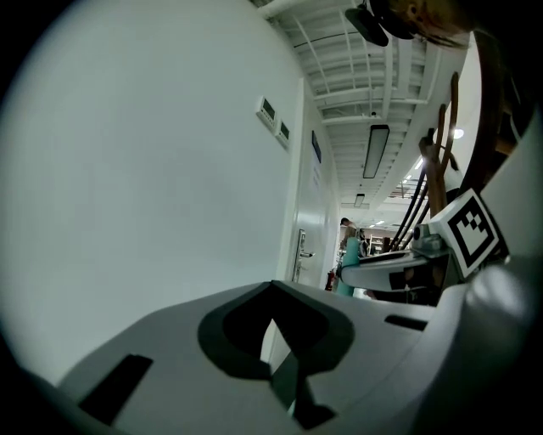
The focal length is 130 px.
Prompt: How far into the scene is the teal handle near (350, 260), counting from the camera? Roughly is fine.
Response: 14 centimeters

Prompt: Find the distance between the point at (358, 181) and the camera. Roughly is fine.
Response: 275 centimeters

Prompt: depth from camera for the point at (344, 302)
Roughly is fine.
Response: 6 centimeters

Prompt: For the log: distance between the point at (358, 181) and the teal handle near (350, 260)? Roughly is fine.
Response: 345 centimeters

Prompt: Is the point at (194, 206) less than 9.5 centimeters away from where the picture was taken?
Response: Nope

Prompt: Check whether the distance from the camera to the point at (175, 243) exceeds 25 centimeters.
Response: Nope

